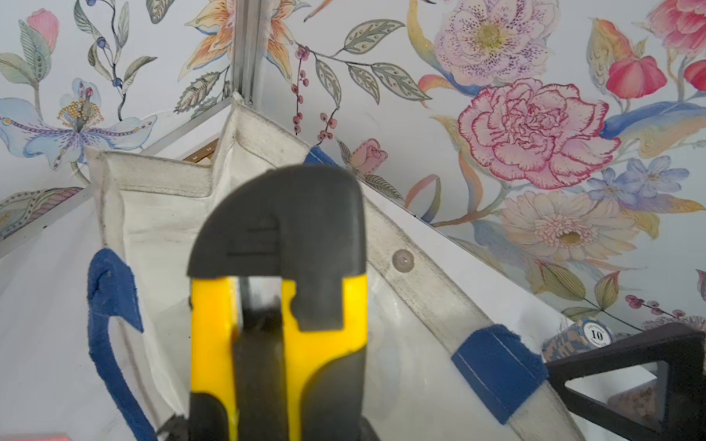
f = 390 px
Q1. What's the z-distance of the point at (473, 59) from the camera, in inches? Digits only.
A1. 19.6

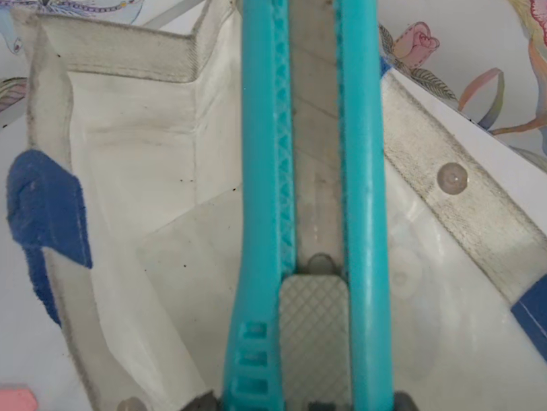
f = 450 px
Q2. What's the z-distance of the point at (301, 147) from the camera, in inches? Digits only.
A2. 3.1

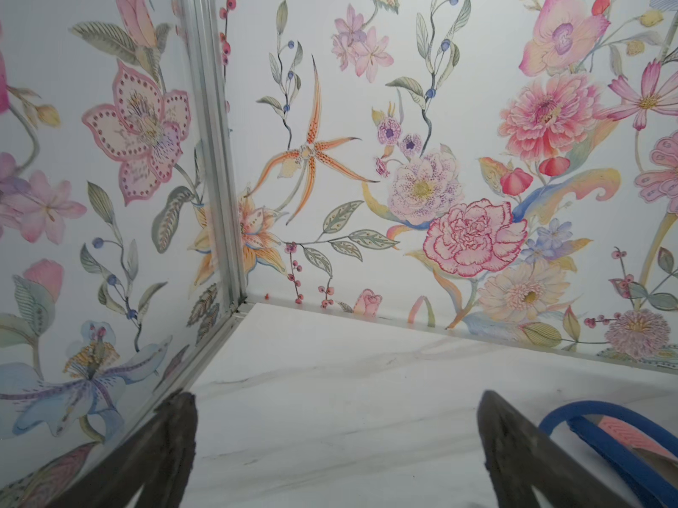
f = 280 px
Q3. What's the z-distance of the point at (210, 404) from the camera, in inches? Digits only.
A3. 14.3

